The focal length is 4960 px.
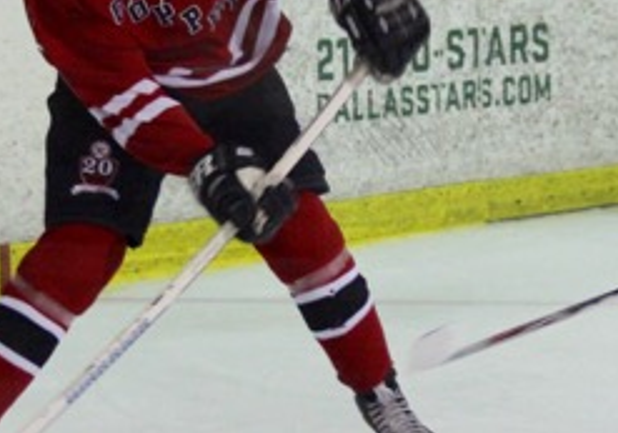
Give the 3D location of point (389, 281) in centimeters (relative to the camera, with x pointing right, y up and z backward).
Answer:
(19, -15, -1172)

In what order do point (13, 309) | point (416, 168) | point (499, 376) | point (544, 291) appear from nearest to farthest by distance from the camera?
point (13, 309) → point (499, 376) → point (544, 291) → point (416, 168)

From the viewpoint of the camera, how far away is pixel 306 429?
8262 millimetres

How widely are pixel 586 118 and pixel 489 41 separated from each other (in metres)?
0.60

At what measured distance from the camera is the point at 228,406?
872cm

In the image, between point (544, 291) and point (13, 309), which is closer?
point (13, 309)

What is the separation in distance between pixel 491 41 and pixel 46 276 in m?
7.27

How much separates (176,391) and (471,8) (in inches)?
198

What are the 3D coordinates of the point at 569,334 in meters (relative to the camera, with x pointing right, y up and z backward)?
(0.52, -0.23, -9.91)

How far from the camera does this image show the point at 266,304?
11.0m

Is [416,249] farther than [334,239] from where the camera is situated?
Yes

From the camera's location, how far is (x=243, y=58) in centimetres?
710

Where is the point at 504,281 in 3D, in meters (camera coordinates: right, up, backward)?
(0.45, -0.15, -11.55)

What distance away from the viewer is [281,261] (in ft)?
23.2

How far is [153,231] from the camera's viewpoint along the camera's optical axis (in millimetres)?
12175

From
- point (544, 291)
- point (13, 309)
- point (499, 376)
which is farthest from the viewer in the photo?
point (544, 291)

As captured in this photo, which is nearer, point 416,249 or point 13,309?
point 13,309

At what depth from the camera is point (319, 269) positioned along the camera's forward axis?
7040 mm

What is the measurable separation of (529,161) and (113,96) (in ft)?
24.9

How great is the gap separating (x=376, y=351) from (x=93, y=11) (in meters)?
0.77

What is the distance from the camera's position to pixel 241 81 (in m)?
7.11

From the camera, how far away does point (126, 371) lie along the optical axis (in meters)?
9.43

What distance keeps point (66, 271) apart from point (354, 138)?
644 centimetres
